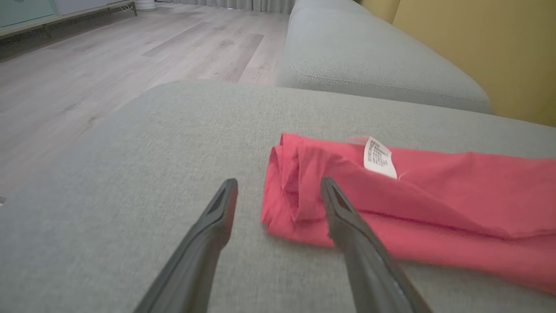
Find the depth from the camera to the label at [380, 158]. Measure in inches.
6.6 inches
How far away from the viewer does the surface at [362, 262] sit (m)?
0.067 meters
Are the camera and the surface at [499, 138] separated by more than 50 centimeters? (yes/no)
no
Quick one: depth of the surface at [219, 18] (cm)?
244.2 centimeters
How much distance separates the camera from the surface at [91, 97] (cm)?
97.9 centimeters
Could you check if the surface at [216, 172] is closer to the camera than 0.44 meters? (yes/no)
yes
